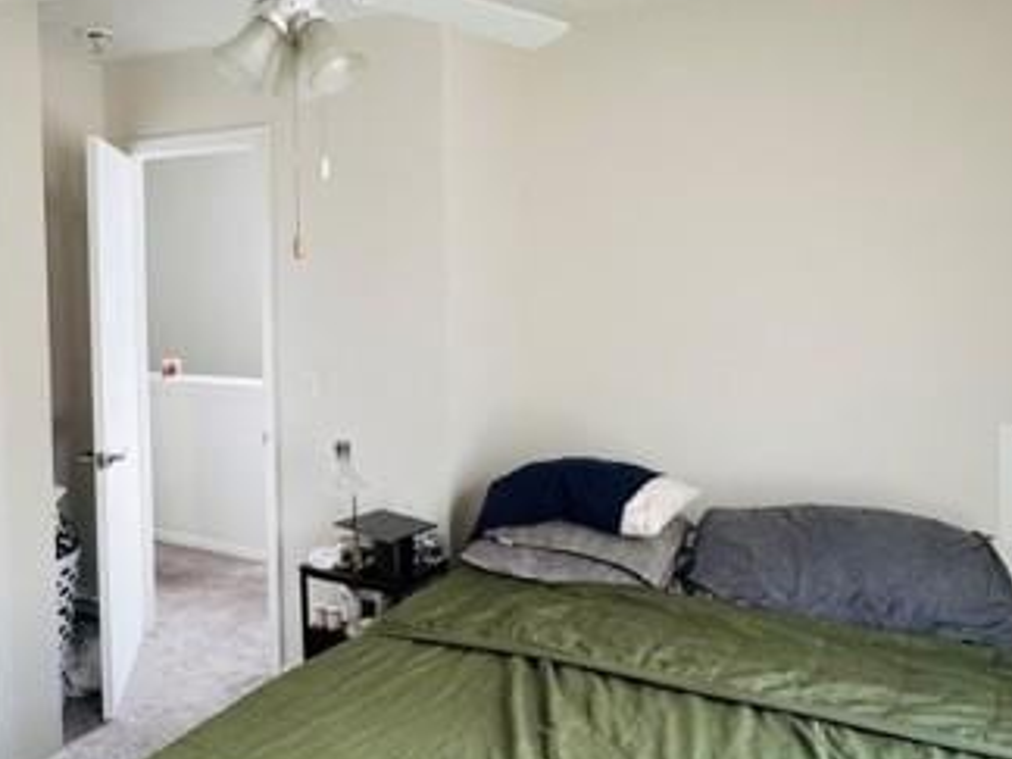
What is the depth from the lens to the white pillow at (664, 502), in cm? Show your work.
Opposite edges: (620, 534), (699, 488)
Actual size parallel to the image plane ≈ 27.9 cm
Size in the image = √((699 − 620)² + (534 − 488)²) = 91 px
Focal length ≈ 1020 px
Distance from the camera = focal length × actual size / size in the image = 1020 × 27.9 / 91 = 312.7 cm
